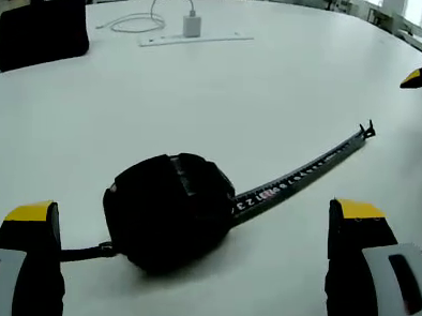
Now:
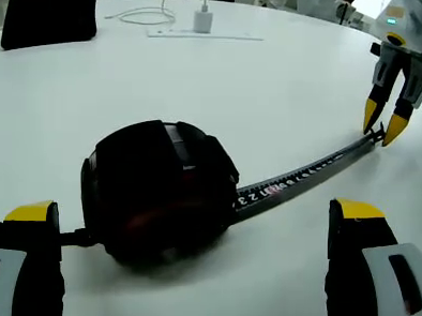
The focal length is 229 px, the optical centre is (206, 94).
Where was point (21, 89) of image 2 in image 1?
[24, 114]
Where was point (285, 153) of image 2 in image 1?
[279, 156]
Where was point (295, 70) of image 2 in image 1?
[285, 67]
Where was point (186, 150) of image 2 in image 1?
[188, 180]
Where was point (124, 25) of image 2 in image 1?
[116, 34]
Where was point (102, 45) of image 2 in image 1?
[96, 59]
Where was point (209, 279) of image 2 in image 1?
[220, 275]
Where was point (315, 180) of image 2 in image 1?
[307, 180]
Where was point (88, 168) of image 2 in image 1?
[110, 196]
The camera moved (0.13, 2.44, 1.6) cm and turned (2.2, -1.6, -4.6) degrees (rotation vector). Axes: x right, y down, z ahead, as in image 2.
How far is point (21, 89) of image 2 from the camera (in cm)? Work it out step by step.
In image 1: (24, 114)
Lens distortion: too large to triangulate
Depth by eye ≈ 24.2 cm
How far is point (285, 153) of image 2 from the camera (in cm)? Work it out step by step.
In image 1: (279, 156)
Lens distortion: too large to triangulate
Depth by eye ≈ 21.8 cm
